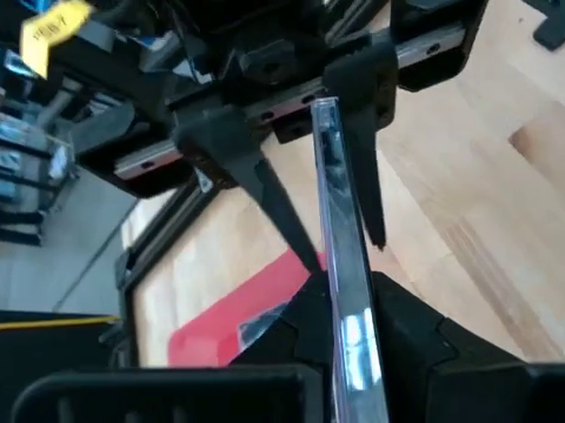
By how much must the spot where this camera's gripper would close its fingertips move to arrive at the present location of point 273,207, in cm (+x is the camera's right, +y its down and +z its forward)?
(-2.1, -2.2, 4.8)

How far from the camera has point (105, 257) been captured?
3411 mm

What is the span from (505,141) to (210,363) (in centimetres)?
43.1

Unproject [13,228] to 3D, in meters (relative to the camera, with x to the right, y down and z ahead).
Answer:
(-3.164, 0.204, 4.693)

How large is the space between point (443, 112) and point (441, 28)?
0.226m

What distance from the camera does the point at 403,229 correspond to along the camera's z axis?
1.183 feet

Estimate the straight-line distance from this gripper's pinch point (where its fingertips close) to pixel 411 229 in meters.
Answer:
0.267

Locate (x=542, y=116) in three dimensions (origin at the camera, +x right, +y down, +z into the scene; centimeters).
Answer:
(21.0, -7.7, 29.3)

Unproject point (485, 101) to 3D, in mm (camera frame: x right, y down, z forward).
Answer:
(184, -99, 332)

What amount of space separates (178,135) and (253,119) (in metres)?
0.034

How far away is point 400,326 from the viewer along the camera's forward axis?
0.071 meters

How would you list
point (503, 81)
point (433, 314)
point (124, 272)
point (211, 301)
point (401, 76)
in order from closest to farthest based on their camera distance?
1. point (433, 314)
2. point (401, 76)
3. point (503, 81)
4. point (211, 301)
5. point (124, 272)

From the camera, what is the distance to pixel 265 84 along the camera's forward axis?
16.2 cm

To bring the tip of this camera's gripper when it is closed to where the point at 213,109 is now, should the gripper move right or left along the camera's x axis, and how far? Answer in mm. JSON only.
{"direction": "left", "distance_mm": 46}

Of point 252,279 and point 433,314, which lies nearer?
point 433,314

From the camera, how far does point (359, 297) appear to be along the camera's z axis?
91 mm

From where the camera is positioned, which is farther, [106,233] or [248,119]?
[106,233]

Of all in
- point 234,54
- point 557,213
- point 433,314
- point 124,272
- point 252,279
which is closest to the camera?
point 433,314

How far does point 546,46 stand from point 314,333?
355mm

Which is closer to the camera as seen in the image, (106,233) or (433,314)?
(433,314)

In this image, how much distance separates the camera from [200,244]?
2.011ft

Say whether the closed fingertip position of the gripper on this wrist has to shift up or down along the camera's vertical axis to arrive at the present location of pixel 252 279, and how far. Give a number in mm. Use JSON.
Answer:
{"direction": "down", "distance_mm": 48}

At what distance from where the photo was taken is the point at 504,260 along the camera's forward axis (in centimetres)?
28.8

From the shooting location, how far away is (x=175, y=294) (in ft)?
2.066

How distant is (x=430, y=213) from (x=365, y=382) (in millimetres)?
295

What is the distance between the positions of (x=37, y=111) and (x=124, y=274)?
23.65 inches

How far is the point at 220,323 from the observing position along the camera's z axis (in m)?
0.460
